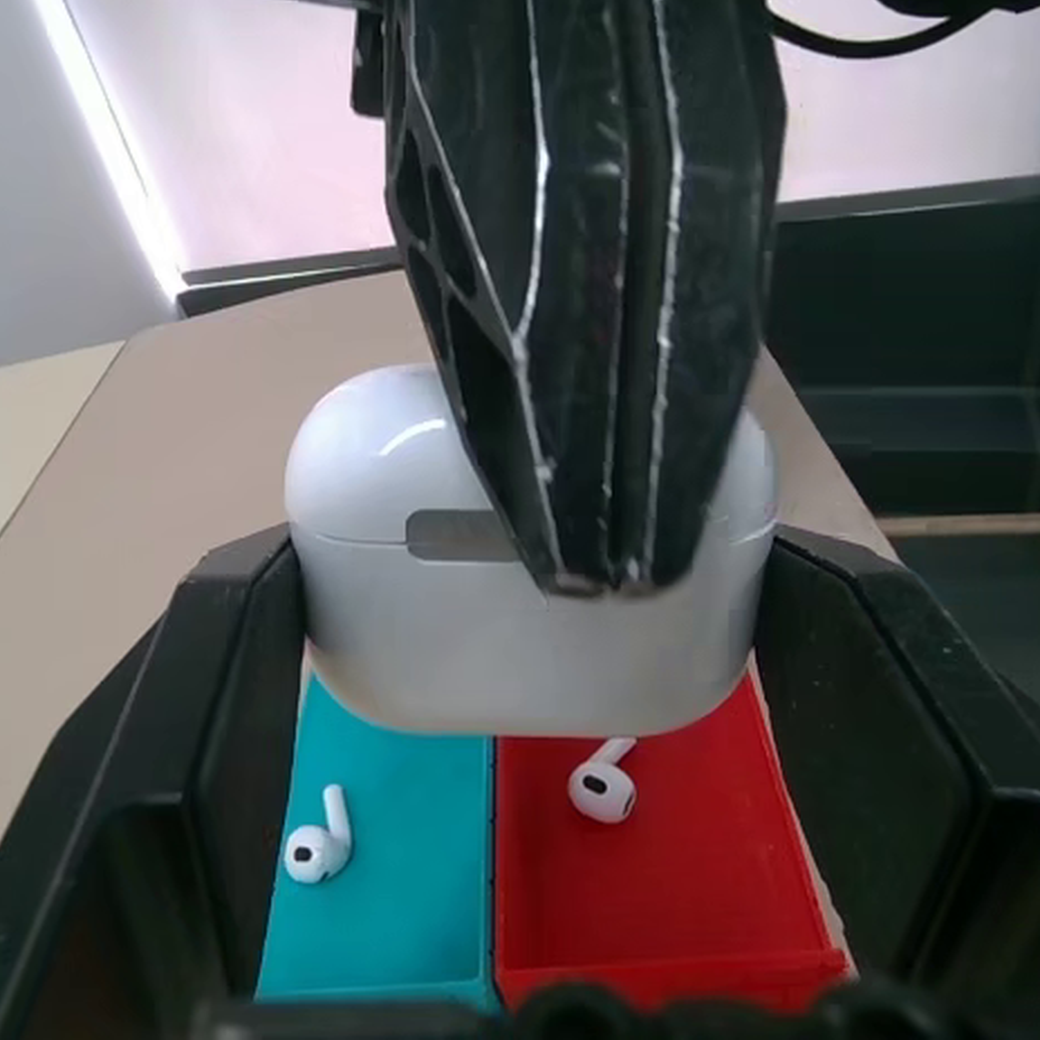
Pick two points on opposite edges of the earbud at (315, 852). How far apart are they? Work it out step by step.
Actual span ≈ 2.4 cm
Edges: (295, 879), (346, 812)
Apparent span = √((346 − 295)² + (879 − 812)²) = 84 px
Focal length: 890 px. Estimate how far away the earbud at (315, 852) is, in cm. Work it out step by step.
Depth = focal length × actual span ÷ apparent span = 890 × 2.4 ÷ 84 = 25.4 cm
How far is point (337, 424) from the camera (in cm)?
8.8
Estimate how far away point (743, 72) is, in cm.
6.7
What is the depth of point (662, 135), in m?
0.066
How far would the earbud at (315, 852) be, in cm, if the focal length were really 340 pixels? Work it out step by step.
Depth = focal length × actual span ÷ apparent span = 340 × 2.4 ÷ 84 = 9.7 cm
